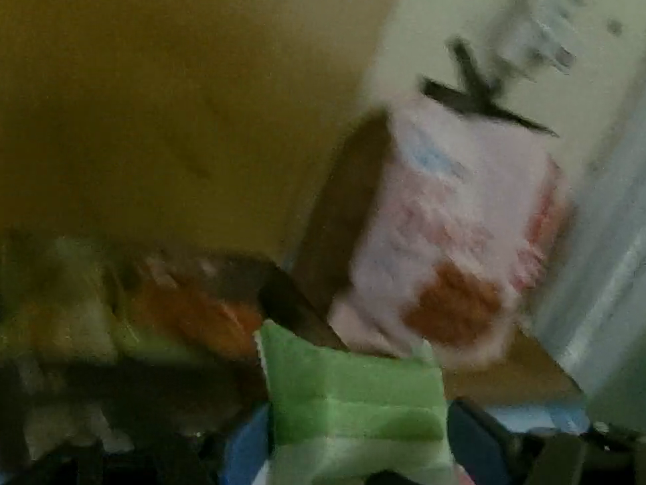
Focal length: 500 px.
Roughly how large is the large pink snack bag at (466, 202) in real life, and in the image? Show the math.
True size: about 22.0 cm
Endpoints: (426, 338), (492, 119)
Size in the image = sqrt((492 - 426)^2 + (338 - 119)^2) = 229 px
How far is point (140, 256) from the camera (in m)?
0.299
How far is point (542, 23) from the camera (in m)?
0.390
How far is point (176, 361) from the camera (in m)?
0.228
